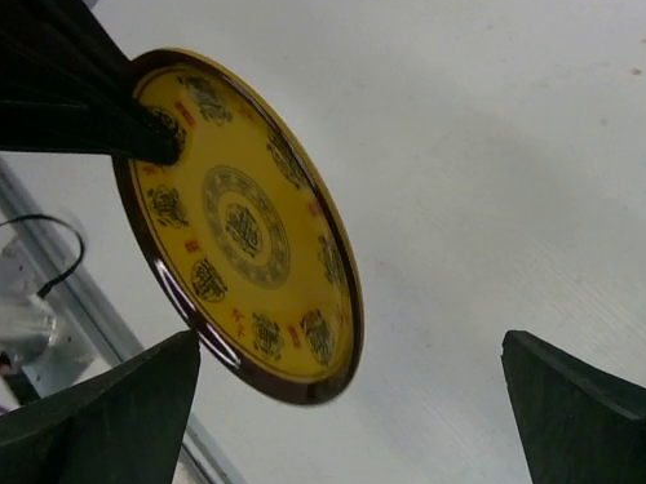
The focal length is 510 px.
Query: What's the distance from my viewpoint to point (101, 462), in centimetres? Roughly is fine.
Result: 9 centimetres from the camera.
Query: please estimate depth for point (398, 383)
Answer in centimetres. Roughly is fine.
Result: It's 42 centimetres away.
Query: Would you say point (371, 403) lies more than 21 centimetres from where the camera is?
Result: Yes
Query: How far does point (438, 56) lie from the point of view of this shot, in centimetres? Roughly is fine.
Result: It's roughly 46 centimetres from the lens.
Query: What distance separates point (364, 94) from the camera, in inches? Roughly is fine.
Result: Around 19 inches.
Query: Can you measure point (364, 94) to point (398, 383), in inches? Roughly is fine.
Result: 11 inches or so.
